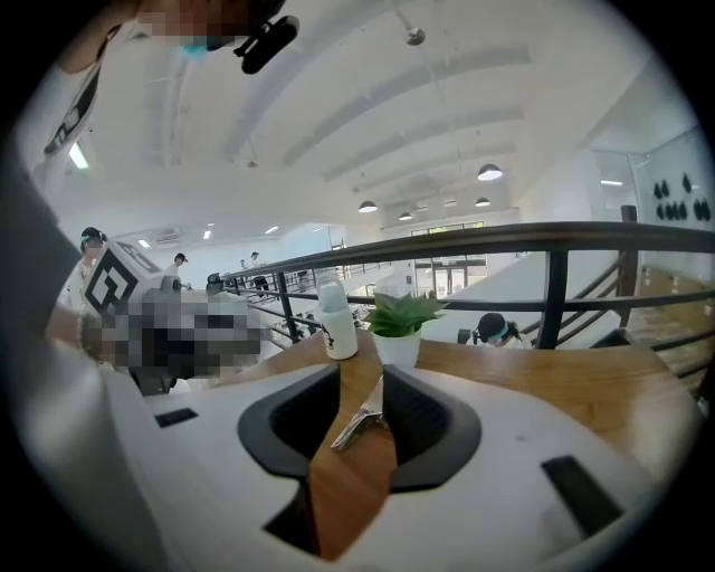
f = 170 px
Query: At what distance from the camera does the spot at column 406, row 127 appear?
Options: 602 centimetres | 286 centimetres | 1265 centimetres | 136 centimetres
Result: 286 centimetres
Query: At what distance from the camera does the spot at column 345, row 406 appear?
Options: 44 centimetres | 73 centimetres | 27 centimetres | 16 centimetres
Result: 27 centimetres
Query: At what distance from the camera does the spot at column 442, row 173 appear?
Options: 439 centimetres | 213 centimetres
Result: 439 centimetres
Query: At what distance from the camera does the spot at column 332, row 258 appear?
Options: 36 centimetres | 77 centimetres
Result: 77 centimetres
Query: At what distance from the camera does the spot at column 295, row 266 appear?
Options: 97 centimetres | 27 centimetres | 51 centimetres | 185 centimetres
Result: 97 centimetres
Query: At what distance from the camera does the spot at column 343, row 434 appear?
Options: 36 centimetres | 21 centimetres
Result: 21 centimetres
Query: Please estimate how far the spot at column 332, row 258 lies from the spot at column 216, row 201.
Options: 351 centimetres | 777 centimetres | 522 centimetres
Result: 522 centimetres
